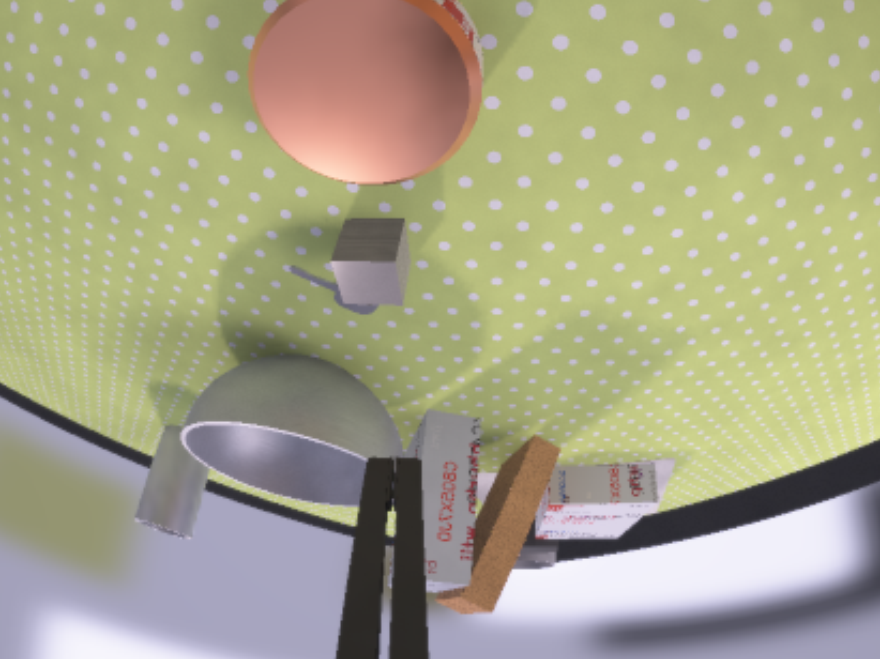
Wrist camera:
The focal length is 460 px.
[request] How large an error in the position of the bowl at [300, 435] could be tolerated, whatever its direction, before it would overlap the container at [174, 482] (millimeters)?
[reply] 168 millimetres
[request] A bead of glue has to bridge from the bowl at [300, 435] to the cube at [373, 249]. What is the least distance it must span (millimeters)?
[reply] 77 millimetres
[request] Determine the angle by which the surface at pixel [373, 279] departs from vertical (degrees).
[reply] 90°
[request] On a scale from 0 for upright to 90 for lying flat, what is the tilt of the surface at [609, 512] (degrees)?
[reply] 89°
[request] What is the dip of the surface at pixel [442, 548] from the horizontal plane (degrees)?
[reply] 90°
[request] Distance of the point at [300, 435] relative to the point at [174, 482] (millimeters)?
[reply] 339 millimetres
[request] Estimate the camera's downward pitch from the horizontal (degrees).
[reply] 37°
